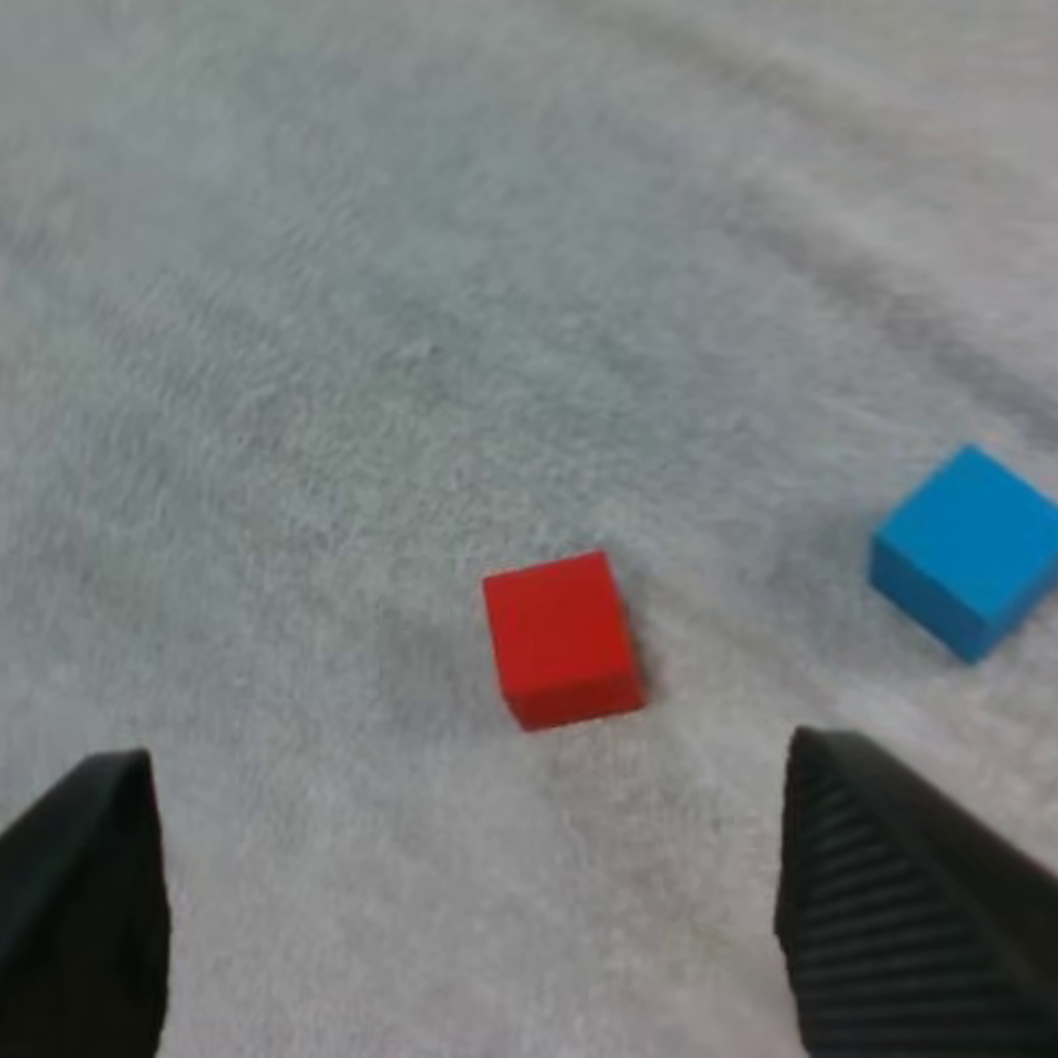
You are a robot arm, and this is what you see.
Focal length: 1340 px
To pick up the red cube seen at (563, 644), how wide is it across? Best guess: 3.8 cm.
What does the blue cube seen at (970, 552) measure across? Best guess: 4.4 cm.
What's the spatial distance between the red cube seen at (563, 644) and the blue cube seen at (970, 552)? About 11.2 cm apart.
